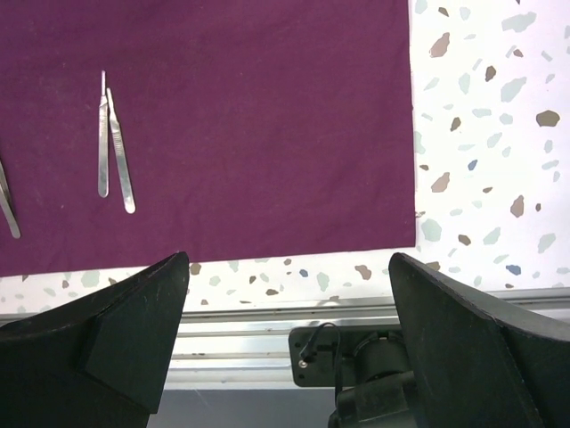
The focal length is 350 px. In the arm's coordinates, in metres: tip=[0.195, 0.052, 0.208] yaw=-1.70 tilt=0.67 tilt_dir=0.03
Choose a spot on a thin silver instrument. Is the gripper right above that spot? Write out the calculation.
Thin silver instrument: at (116, 128)
Spot straight below the gripper: (317, 193)
Gap right in the picture ~ -0.201 m
Gap up in the picture ~ 0.064 m
Picture right, in the arm's axes = (cos(yaw), sin(yaw)) = (cos(-1.70), sin(-1.70)) = (-0.129, -0.992)
Picture up, in the arm's axes = (-sin(yaw), cos(yaw)) = (0.992, -0.129)
Move = gap right * picture right + gap up * picture up = -0.201 * (-0.129, -0.992) + 0.064 * (0.992, -0.129) = (0.089, 0.191) m
New position = tip + move = (0.195, 0.052) + (0.089, 0.191) = (0.284, 0.243) m
Length of the move = sqrt(0.089**2 + 0.191**2) = 0.211 m
Lined up (within 0.02 m)? 0.211 >= 0.02, so no
